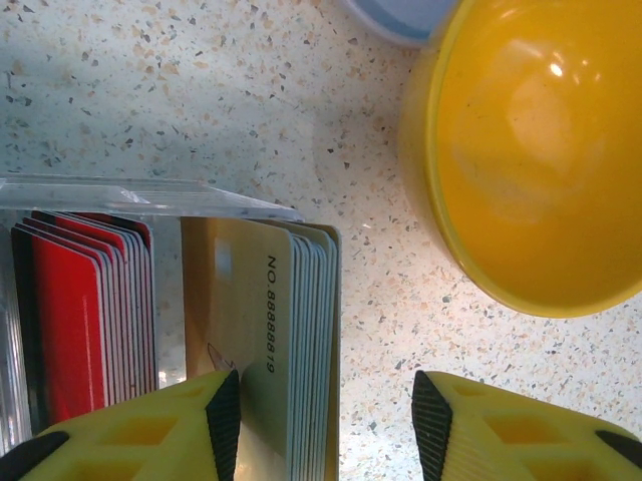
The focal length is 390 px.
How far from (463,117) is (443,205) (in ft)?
0.23

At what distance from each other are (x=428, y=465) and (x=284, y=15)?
14.3 centimetres

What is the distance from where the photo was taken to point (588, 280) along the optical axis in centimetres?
12.9

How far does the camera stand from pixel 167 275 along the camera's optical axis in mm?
144

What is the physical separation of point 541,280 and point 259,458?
0.345 feet

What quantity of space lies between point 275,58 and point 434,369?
0.15 meters

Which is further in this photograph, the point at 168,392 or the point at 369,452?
the point at 369,452

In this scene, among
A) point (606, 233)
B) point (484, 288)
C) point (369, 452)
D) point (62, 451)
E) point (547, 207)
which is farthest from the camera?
point (369, 452)

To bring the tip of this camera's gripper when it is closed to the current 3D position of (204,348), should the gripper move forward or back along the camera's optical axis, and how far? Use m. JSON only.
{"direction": "forward", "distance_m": 0.029}

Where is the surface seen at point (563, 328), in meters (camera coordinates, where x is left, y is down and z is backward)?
(-0.124, 0.043, -0.201)

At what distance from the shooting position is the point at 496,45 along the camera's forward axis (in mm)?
145

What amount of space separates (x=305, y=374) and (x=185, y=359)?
0.09 metres

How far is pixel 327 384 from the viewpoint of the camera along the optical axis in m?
0.08

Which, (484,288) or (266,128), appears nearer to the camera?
(484,288)

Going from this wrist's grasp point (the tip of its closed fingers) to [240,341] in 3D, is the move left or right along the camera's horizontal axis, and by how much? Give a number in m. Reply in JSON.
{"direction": "left", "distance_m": 0.022}

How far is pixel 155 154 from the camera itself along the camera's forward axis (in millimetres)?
135

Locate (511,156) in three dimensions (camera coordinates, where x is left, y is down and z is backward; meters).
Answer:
(-0.078, -0.036, -0.161)

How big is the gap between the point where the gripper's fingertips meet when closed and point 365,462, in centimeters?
11.7

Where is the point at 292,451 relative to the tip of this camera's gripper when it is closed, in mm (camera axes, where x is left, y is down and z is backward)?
(8, 9, 10)

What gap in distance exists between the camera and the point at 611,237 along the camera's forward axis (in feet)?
0.44

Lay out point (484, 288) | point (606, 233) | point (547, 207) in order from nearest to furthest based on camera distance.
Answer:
point (484, 288) → point (606, 233) → point (547, 207)

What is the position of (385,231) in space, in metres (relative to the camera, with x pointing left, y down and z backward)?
(-0.026, -0.005, -0.163)

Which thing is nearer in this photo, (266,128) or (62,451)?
(62,451)

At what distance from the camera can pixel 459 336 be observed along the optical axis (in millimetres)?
184

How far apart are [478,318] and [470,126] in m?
0.09

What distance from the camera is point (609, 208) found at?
0.14 meters

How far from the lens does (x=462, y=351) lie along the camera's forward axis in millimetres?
187
